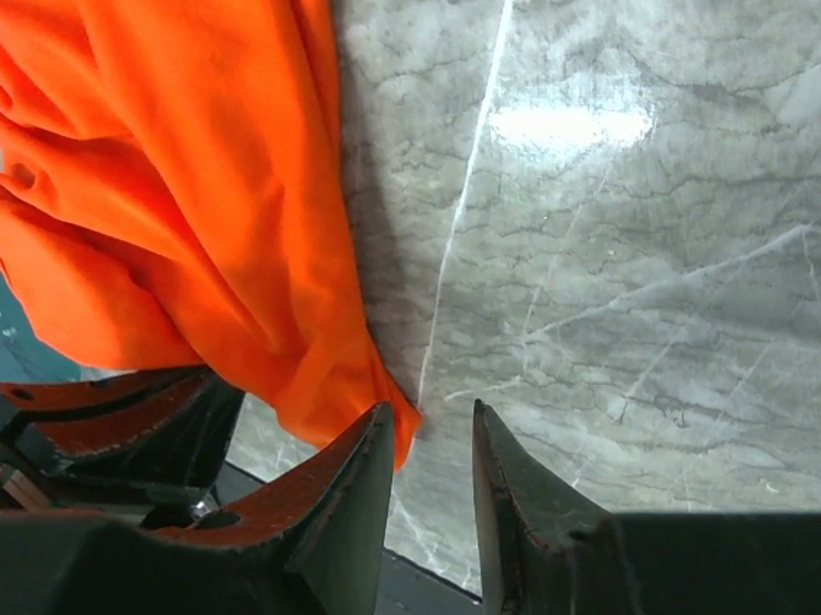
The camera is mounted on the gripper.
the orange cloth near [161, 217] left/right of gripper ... Left.
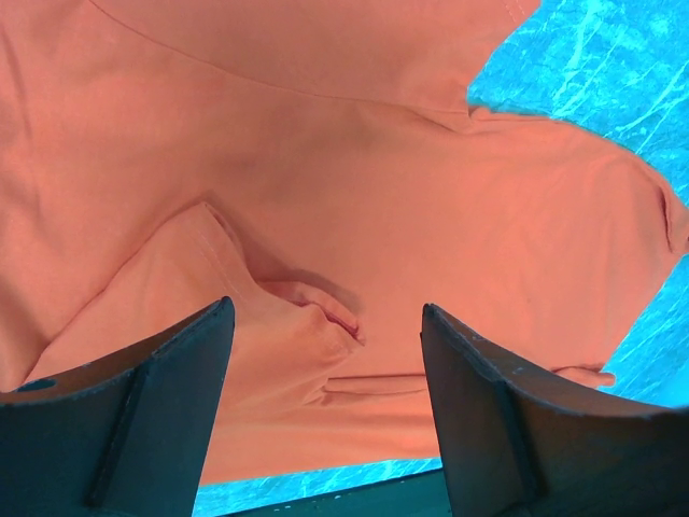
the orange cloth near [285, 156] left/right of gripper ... Left.
